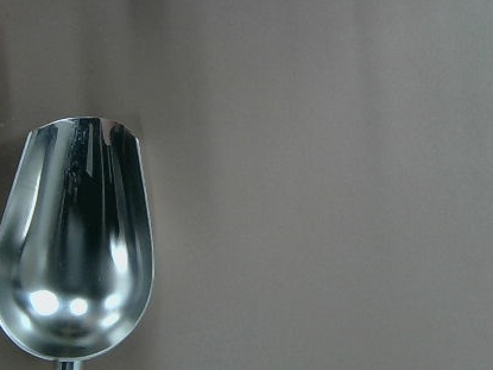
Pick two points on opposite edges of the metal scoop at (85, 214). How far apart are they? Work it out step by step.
Physical size ≈ 15.1 cm
Endpoints: (52, 359), (107, 120)
Size in the image = √((107 − 52)² + (359 − 120)²) = 245 px
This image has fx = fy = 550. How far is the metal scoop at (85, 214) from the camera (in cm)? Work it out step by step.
Distance = focal length × physical size ÷ size in the image = 550 × 15.1 ÷ 245 = 33.9 cm
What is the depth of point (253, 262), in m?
0.380
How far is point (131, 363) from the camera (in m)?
0.377
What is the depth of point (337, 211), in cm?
38.3
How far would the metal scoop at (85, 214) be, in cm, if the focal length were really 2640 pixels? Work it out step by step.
Distance = focal length × physical size ÷ size in the image = 2640 × 15.1 ÷ 245 = 162.7 cm
